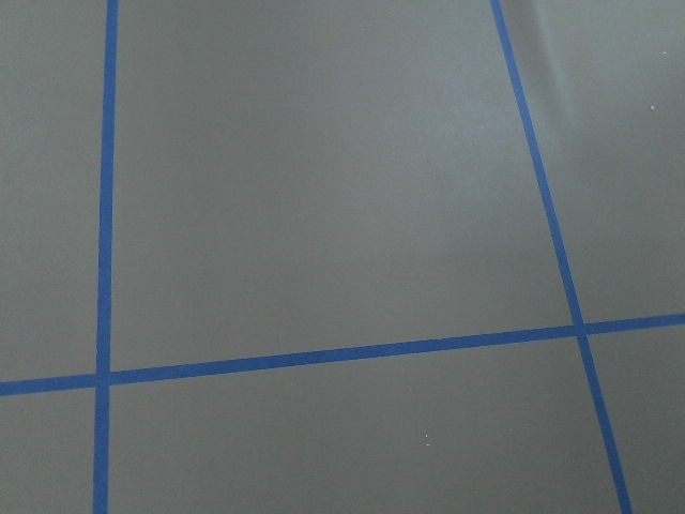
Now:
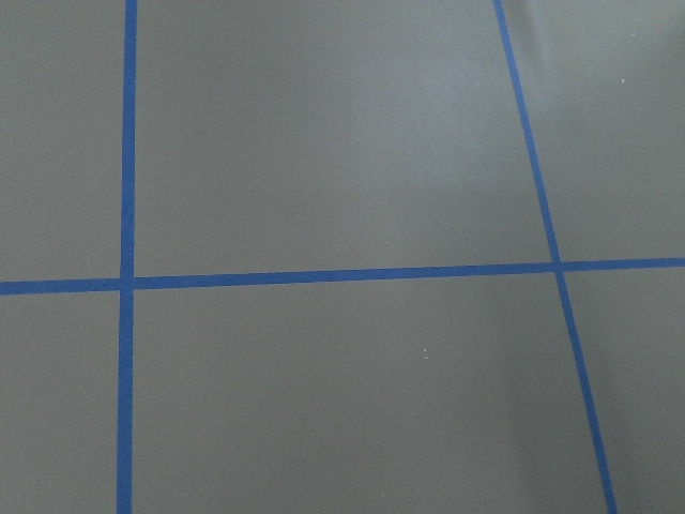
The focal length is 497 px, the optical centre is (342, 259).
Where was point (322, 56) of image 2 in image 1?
[309, 112]
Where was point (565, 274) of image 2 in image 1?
[589, 338]
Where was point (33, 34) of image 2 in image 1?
[9, 118]
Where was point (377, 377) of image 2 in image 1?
[373, 470]
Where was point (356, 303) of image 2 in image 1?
[349, 386]
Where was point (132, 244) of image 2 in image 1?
[108, 336]
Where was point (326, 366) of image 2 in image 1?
[317, 460]
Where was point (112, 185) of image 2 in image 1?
[88, 273]
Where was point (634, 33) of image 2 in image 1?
[664, 52]
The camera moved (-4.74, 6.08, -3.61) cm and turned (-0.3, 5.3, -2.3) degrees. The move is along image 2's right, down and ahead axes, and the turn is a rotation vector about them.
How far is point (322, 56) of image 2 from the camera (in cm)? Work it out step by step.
Match in image 1: (309, 112)
Lens distortion: small
Without the rotation = (309, 112) rotated by (0.3, -5.3, 2.3) degrees = (268, 106)
Disparity in x = 268 - 322 = -54 px
Pixels from centre = 268 - 342 = -74 px
Depth = (focal length · move right - pixels from centre · move ahead) / disparity = (497 · (-4.74) - (-74) · (-3.61)) / (-54) = (-2355.78 - 267.14) / (-54) = -2622.92 / (-54) = 48.6 cm
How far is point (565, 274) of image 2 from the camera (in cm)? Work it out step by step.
Match in image 1: (589, 338)
Lens distortion: small
Without the rotation = (589, 338) rotated by (0.3, -5.3, 2.3) degrees = (531, 341)
Disparity in y = 341 - 274 = 67 px
Pixels from centre = 341 - 259 = 82 px
Depth = (focal length · move down - pixels from centre · move ahead) / disparity = (497 · 6.08 - 82 · (-3.61)) / 67 = (3021.76 - (-296.02)) / 67 = 3317.78 / 67 = 49.5 cm
